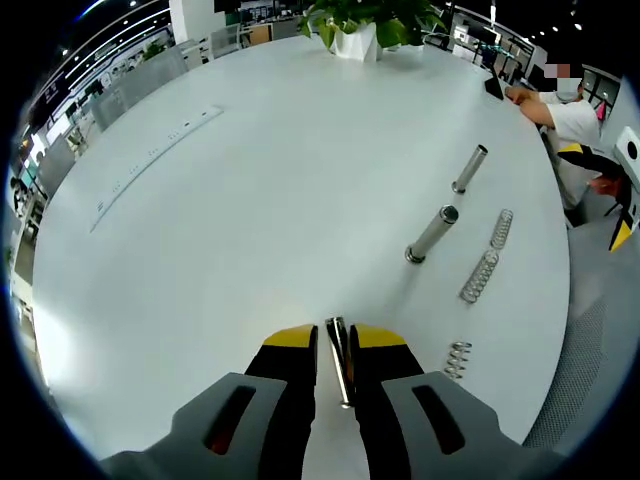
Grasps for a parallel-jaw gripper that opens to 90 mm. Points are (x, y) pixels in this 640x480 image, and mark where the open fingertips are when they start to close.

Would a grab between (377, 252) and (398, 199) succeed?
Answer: No

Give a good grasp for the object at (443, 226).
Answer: [[425, 270], [434, 213]]

